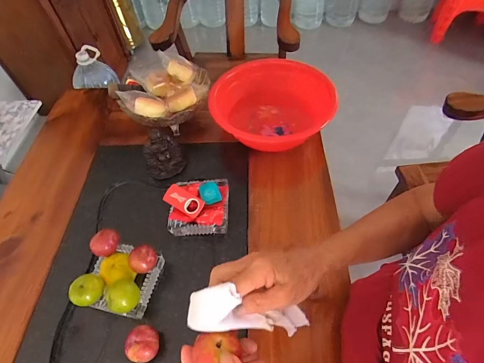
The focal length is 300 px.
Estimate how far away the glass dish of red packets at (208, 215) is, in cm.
63.9
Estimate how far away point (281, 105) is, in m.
0.715
